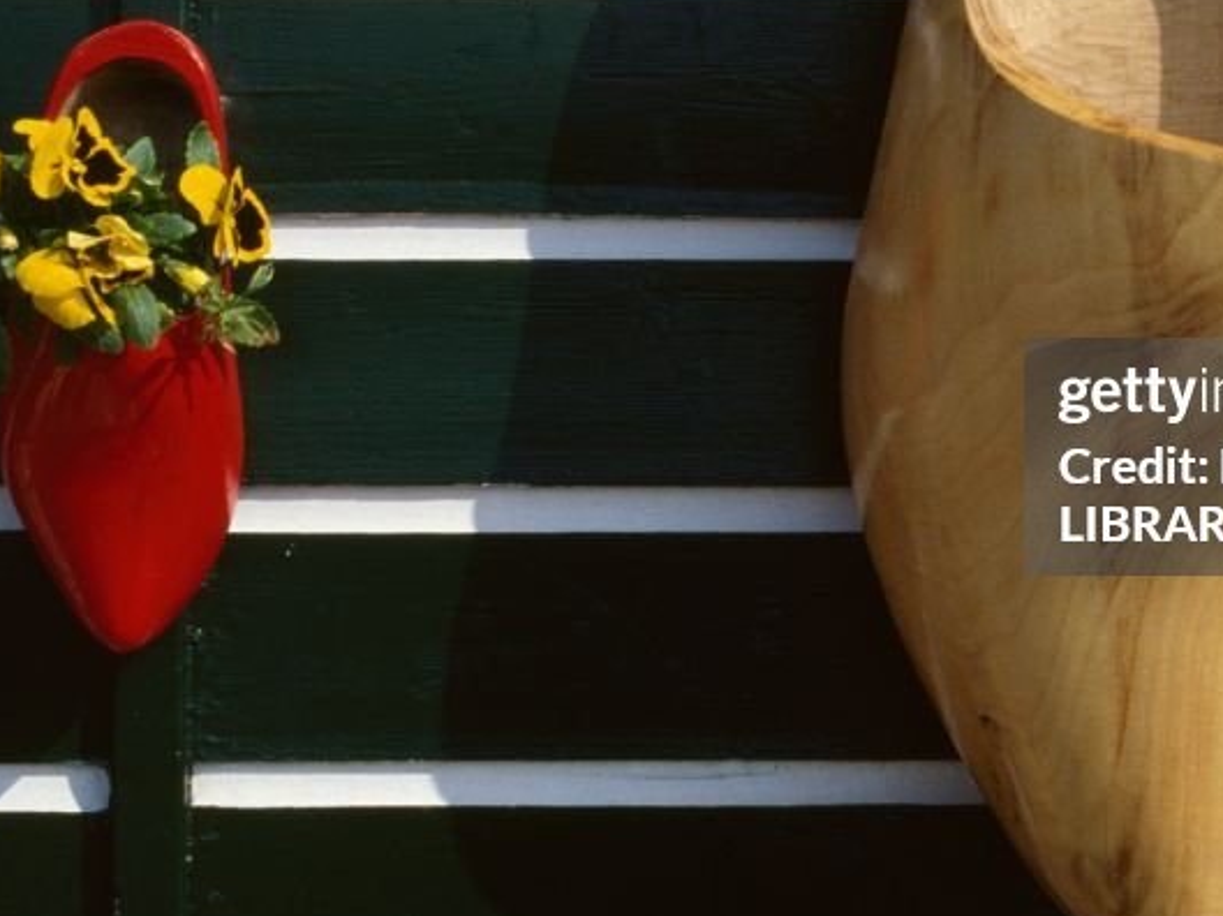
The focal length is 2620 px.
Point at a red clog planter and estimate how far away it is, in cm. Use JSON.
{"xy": [128, 410], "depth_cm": 116.3}
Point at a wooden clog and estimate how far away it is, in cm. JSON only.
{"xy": [1154, 163], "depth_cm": 109.7}
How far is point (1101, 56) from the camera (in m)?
1.24
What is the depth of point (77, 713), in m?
1.25
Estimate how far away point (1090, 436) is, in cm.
112.4
